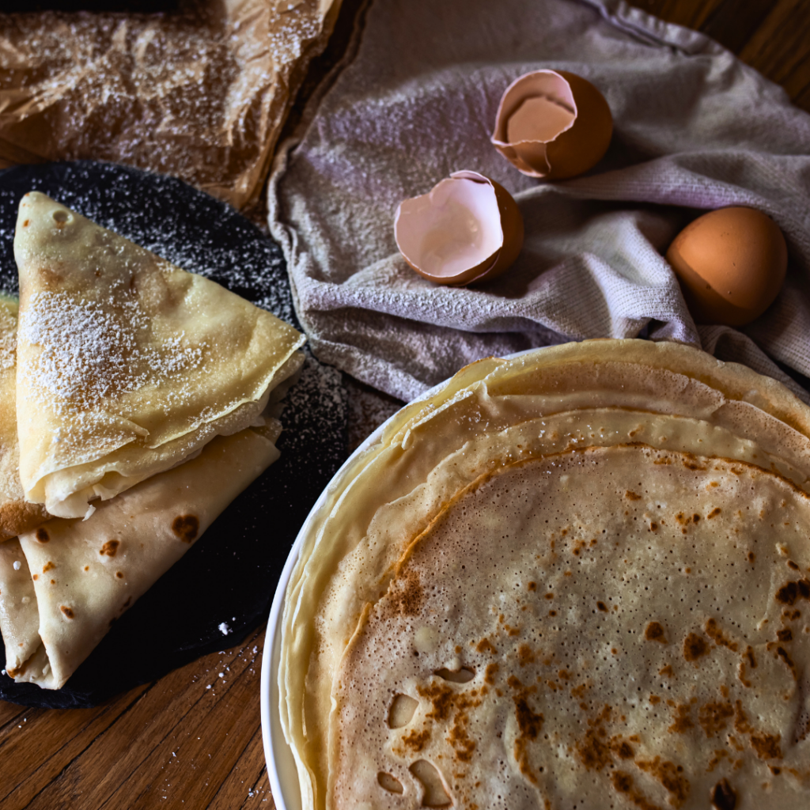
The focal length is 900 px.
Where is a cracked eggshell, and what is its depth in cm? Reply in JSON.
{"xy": [460, 230], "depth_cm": 36.8}
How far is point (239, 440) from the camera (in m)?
0.335
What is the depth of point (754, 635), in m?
0.285
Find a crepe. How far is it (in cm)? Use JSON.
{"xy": [126, 360], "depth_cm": 32.5}
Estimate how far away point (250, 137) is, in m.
0.405
